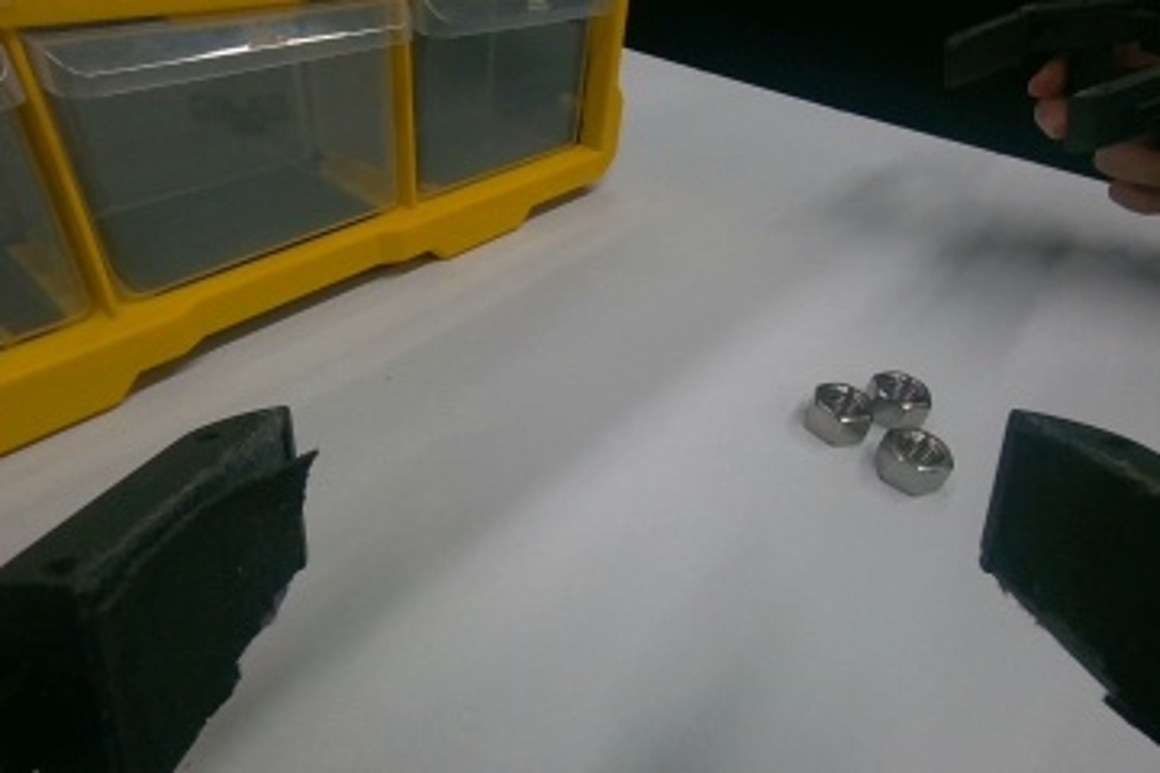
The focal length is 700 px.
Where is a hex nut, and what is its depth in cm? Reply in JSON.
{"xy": [900, 394], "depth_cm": 25.3}
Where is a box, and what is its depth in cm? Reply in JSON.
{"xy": [227, 117], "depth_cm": 22.4}
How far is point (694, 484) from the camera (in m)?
0.228
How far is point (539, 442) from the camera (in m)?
0.235
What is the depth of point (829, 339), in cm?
30.3
